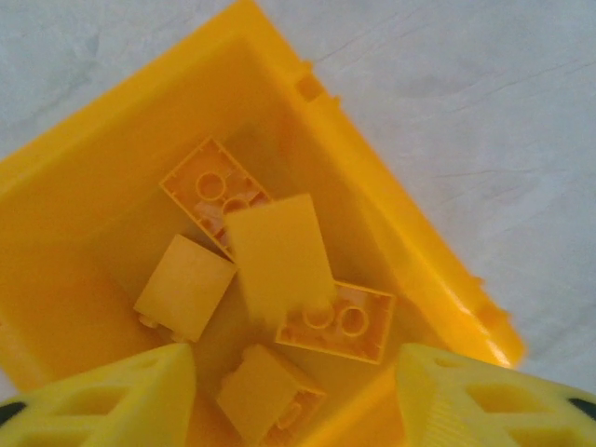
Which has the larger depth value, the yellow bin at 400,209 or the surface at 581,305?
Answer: surface at 581,305
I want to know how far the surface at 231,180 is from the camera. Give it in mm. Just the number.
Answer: 162
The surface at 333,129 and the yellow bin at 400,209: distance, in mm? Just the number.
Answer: 33
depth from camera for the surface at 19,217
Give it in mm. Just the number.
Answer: 115
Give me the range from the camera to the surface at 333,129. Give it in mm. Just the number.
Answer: 114
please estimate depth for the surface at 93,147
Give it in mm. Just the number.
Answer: 110
